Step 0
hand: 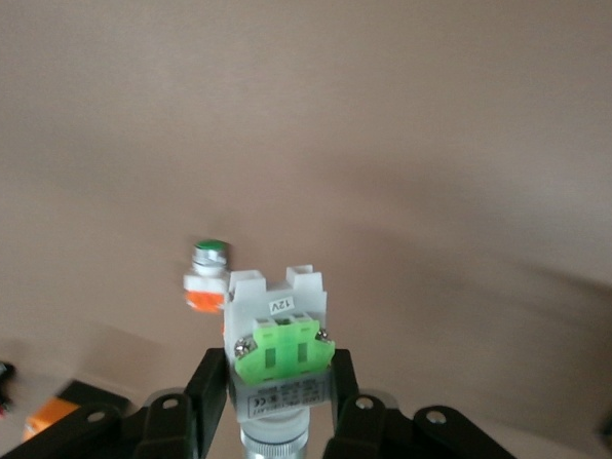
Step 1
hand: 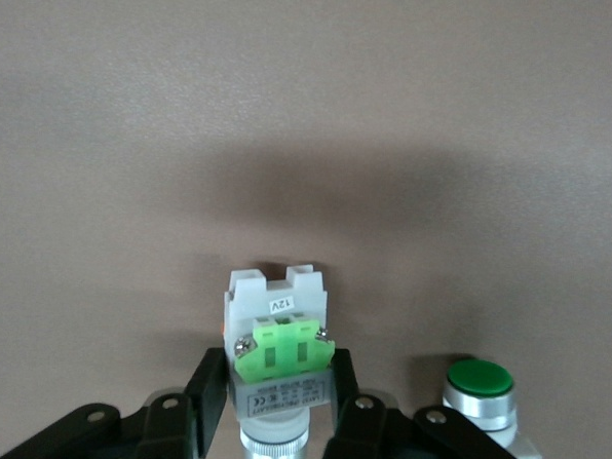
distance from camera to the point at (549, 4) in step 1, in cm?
14.9 centimetres
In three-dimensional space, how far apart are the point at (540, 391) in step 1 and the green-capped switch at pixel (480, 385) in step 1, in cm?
4.5 centimetres
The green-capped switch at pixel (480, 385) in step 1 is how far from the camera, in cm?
15.7 centimetres
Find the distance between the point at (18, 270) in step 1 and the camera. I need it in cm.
16.3 centimetres
